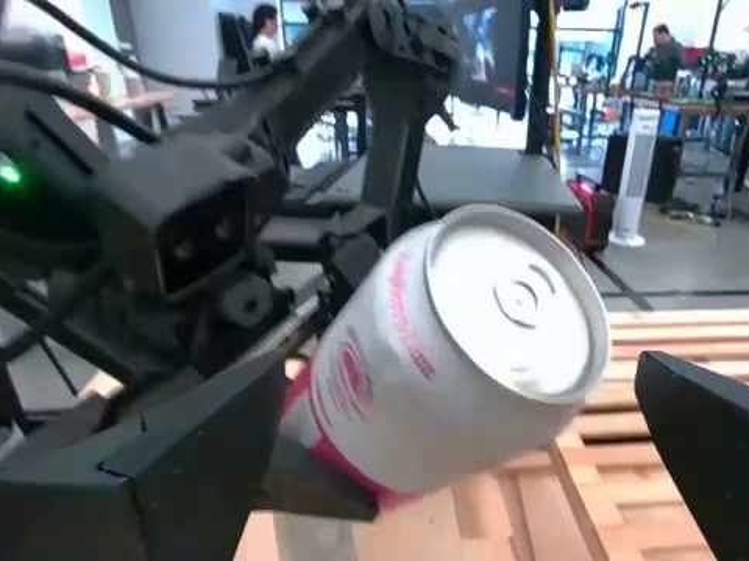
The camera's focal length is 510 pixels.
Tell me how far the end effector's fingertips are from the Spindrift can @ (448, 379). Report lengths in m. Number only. 0.006
